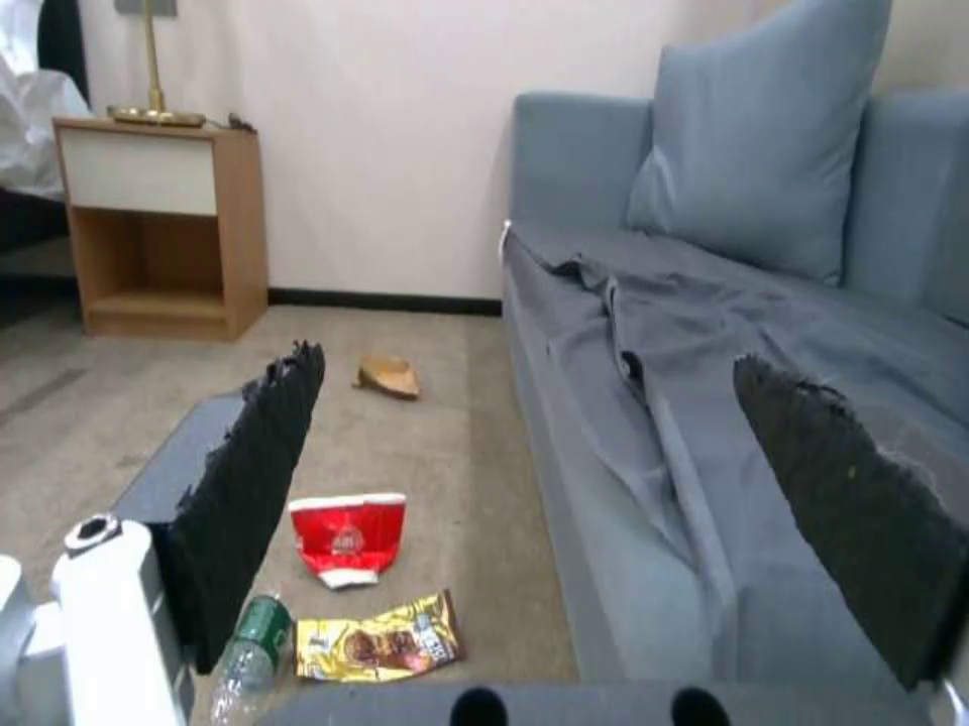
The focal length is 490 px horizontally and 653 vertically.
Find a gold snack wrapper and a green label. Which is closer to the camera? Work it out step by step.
Gold snack wrapper: at (409, 641), depth ≈ 65.0 cm
Green label: at (267, 621), depth ≈ 58.2 cm
Compare the depths: 58.2 < 65.0
Answer: green label
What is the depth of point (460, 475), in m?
0.989
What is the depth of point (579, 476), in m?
0.447
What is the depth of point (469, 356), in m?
1.475
